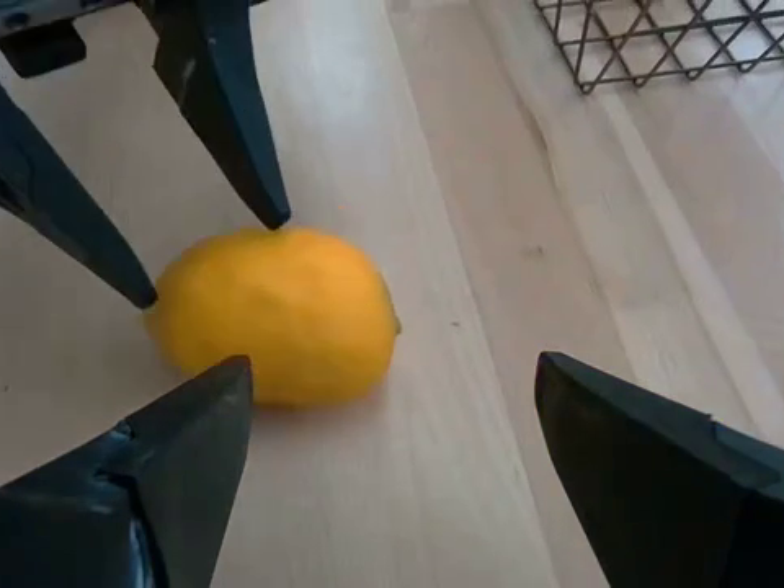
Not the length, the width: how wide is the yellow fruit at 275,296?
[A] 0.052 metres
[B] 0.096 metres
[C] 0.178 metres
A
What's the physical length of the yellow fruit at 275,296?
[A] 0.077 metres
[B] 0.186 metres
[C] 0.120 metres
A
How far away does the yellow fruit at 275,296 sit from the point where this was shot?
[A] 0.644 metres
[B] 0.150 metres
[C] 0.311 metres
B
